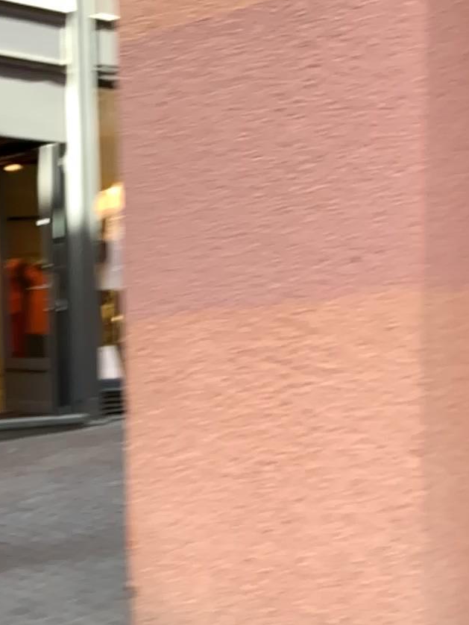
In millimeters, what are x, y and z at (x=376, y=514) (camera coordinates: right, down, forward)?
(349, 493, 2917)

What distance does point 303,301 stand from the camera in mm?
3041

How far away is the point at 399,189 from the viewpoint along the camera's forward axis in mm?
2896

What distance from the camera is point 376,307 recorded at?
291 centimetres

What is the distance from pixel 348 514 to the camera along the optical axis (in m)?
2.96

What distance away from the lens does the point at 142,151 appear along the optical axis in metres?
3.34

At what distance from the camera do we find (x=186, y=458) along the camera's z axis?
3279mm

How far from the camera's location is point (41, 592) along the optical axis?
4.46 m

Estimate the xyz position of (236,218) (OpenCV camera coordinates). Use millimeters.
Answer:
(6, -243, 3163)

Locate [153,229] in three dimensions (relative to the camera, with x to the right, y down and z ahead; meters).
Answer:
(-0.22, -0.23, 3.32)

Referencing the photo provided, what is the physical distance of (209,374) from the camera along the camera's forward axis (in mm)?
3228

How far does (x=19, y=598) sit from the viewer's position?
14.4 feet
